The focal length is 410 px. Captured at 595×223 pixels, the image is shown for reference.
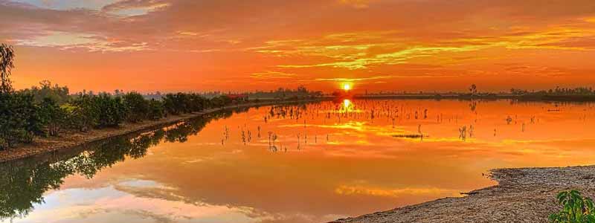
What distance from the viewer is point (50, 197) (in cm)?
1537

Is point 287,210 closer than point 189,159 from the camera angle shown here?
Yes

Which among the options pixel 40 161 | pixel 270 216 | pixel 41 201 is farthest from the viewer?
pixel 40 161

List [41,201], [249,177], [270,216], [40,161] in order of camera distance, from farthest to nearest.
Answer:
[40,161] → [249,177] → [41,201] → [270,216]

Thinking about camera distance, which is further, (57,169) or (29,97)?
(29,97)

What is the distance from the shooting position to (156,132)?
3897cm

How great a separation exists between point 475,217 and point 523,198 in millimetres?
2563

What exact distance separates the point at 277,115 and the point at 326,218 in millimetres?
48894

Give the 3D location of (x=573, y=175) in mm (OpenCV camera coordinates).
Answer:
(10356, 2390, 15516)

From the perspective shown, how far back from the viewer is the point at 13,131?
906 inches

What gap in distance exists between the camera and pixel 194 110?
227 ft

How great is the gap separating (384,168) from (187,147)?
48.3 ft

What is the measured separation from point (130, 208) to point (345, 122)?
37.2 meters

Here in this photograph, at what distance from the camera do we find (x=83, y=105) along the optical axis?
34188 millimetres

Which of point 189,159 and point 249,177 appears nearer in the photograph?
point 249,177

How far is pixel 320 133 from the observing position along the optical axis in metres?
36.0

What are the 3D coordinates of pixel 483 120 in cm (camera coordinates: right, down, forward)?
(2108, 106, 4691)

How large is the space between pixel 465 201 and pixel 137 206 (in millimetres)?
10447

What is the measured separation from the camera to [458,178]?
17.4 meters

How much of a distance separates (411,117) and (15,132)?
43.3 metres

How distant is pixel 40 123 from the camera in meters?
25.7

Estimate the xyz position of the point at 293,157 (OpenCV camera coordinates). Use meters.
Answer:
(-0.23, 2.61, 23.16)

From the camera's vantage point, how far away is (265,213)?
12797 mm
